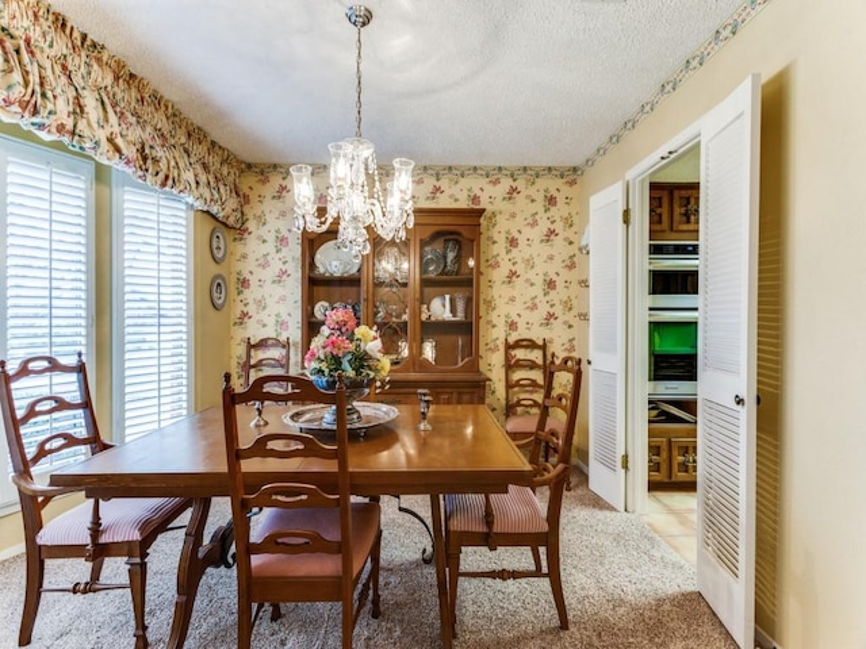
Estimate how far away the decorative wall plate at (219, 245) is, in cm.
342.2
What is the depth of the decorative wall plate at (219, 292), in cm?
343.6
